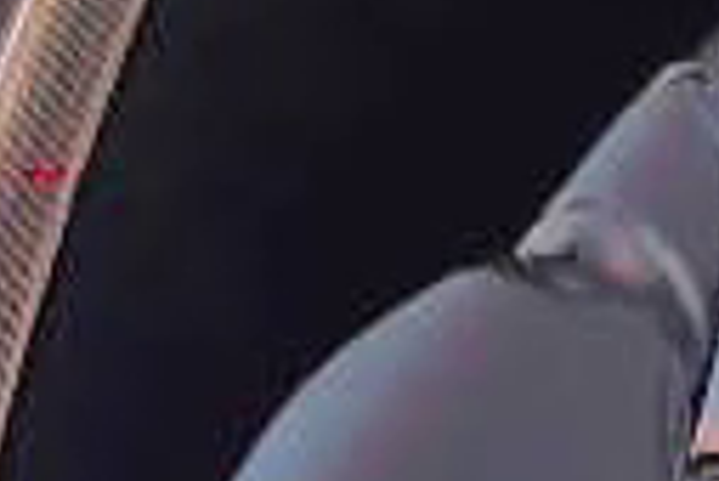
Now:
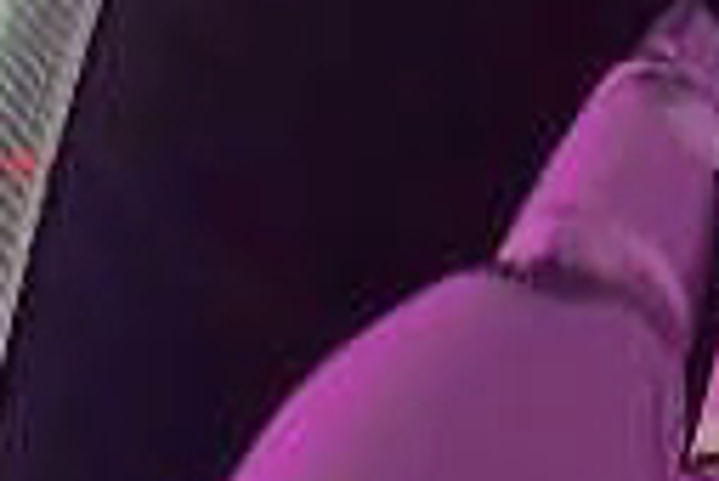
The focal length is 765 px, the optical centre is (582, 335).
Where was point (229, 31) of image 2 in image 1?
[265, 63]
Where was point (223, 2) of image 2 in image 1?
[261, 34]
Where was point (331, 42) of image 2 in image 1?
[368, 84]
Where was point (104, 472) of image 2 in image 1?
out of view
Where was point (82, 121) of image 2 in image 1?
[112, 138]
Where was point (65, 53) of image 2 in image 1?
[98, 69]
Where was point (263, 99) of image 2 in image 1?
[297, 134]
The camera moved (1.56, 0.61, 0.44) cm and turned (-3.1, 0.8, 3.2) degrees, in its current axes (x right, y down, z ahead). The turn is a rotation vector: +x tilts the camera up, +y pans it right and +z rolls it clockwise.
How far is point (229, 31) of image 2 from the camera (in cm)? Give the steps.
In image 1: (265, 63)
Lens distortion: too large to triangulate
Depth ≈ 97.2 cm
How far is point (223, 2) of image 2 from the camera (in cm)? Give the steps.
In image 1: (261, 34)
Lens distortion: too large to triangulate
Depth ≈ 99.9 cm
